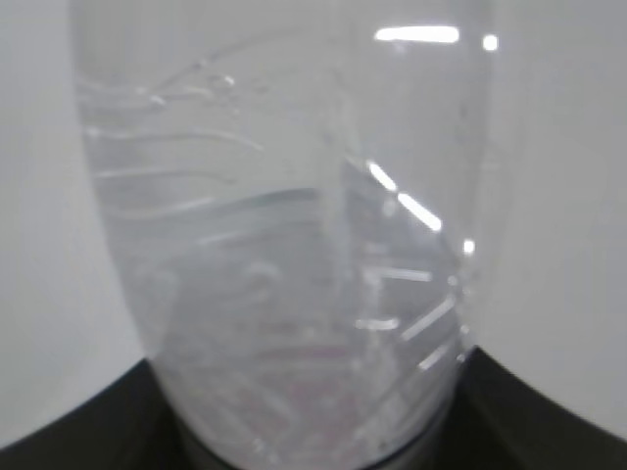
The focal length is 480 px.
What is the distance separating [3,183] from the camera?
0.843ft

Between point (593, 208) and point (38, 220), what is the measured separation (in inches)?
13.37

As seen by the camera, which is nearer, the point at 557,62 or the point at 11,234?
the point at 11,234

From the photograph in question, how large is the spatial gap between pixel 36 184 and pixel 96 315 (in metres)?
0.09

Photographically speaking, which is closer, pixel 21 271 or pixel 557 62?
pixel 21 271

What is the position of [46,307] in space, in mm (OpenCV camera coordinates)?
(-156, 53, 281)

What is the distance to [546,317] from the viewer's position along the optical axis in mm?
294

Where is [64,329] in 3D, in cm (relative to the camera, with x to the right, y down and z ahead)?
(-15.2, 6.8, 29.4)

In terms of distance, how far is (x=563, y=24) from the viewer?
1.115ft

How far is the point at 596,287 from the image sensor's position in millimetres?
299

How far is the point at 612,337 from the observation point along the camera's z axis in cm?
29.2

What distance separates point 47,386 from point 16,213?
3.88 inches

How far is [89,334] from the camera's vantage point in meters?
0.30

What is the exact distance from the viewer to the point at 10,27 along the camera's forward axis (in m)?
0.27

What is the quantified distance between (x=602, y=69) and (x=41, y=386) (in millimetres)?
402

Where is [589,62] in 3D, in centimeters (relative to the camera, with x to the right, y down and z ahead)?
(18.6, -10.6, 33.0)

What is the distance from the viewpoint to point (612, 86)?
0.33 meters

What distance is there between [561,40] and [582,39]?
1.4cm

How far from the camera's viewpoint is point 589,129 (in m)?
0.32

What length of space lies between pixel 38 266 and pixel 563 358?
31.2 cm
